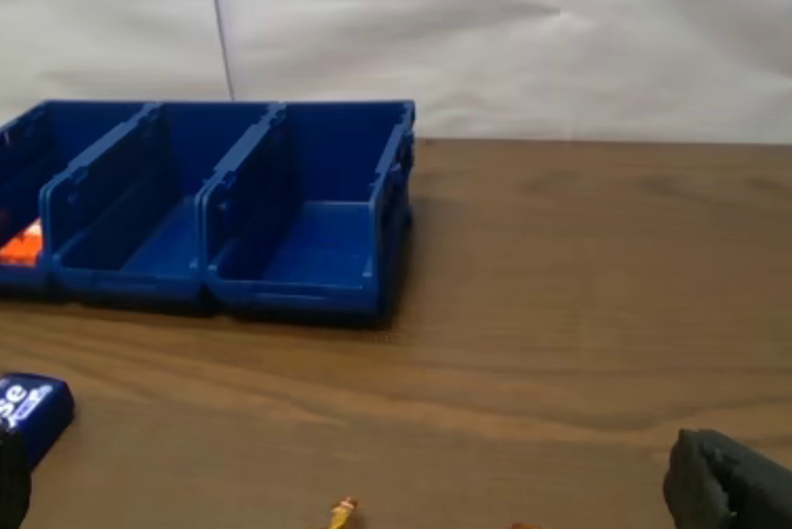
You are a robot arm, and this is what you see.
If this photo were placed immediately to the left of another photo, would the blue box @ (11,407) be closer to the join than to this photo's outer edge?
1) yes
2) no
2) no
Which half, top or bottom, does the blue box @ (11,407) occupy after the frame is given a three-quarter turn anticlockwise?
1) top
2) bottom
1) top
